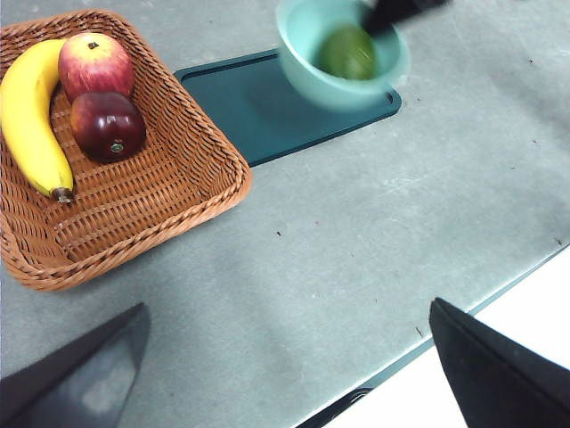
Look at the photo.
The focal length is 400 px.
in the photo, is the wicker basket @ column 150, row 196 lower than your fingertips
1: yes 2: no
2
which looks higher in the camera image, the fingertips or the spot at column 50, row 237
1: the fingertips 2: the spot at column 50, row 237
2
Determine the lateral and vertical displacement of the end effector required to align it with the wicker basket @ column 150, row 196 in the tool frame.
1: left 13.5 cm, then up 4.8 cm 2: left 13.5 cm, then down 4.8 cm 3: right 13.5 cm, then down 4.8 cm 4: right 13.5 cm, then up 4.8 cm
2
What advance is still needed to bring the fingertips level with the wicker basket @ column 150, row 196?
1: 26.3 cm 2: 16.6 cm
1
